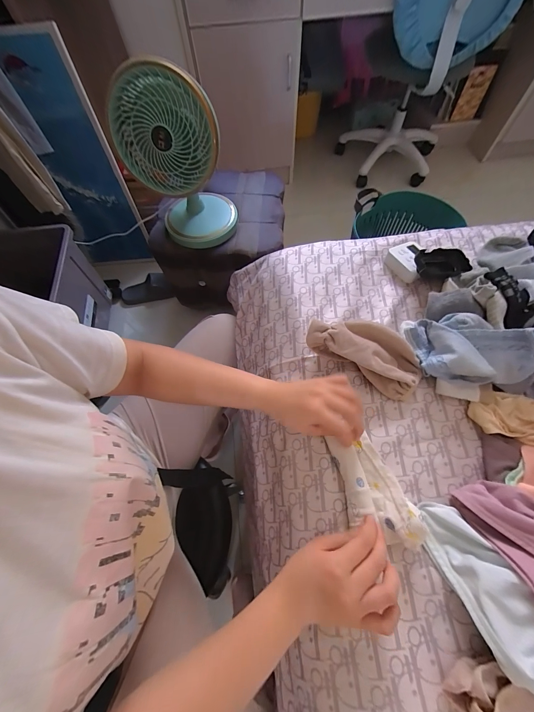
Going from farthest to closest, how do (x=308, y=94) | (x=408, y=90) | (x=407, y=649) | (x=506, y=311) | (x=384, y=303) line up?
(x=308, y=94), (x=408, y=90), (x=384, y=303), (x=506, y=311), (x=407, y=649)

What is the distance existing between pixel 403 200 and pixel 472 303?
75.0 centimetres

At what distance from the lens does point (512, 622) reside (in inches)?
10.25

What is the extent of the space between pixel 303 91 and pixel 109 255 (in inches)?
47.40

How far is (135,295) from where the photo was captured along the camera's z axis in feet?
3.65

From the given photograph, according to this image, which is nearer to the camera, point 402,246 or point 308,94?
point 402,246

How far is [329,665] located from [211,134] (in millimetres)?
885

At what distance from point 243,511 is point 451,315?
73.7cm

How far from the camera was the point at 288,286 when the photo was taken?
509mm

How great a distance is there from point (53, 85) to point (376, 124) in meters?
1.55

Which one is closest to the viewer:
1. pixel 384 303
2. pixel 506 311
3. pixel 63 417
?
pixel 63 417

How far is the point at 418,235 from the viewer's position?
55.0 cm

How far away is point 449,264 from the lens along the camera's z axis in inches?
19.60

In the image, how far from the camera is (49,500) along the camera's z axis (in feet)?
0.66

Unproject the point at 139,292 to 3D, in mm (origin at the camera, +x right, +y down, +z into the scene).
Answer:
(-524, -260, 1109)

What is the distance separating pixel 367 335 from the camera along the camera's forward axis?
41.0cm

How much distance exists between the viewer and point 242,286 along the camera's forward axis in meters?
0.60

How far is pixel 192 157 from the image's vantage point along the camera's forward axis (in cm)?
58.6

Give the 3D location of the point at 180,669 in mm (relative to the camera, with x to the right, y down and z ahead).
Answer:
(-87, 315, 271)

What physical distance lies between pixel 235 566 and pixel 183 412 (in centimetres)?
47.7

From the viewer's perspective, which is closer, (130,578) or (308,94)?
(130,578)

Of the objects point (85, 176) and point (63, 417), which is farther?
point (85, 176)

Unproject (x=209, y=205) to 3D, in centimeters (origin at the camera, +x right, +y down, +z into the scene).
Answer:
(-17.5, -45.6, 81.3)
